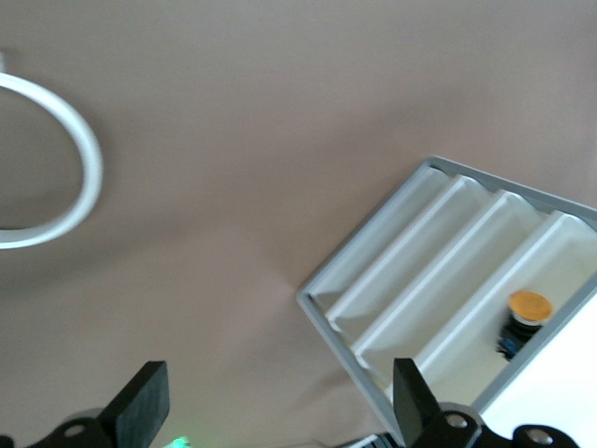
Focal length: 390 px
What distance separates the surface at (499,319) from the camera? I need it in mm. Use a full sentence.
The surface at (499,319) has a depth from the camera of 389 mm.
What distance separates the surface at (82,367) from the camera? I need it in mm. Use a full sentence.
The surface at (82,367) has a depth from the camera of 483 mm.
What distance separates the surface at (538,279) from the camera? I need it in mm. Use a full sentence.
The surface at (538,279) has a depth from the camera of 384 mm.
